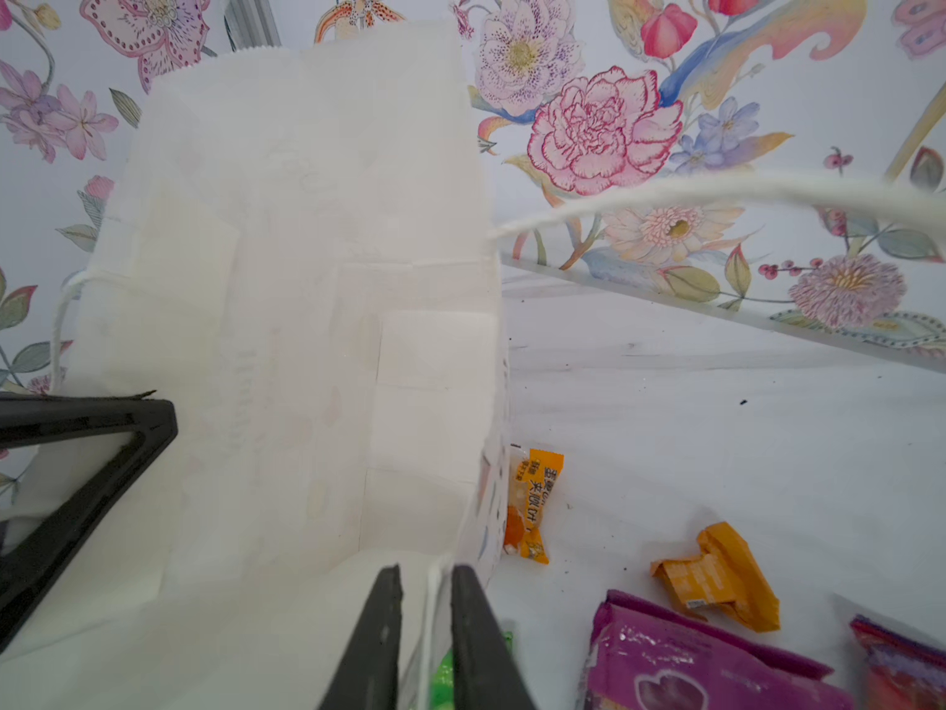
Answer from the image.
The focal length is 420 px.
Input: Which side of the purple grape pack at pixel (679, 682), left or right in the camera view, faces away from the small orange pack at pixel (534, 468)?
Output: right
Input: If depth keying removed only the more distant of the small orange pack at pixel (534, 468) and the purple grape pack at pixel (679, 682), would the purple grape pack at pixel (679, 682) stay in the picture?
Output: yes
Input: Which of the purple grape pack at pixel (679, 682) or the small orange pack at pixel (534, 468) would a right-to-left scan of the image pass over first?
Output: the purple grape pack
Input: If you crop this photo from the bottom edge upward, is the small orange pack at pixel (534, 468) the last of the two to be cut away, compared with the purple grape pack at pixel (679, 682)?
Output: yes
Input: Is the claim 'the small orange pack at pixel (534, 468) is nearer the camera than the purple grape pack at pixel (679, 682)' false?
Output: yes
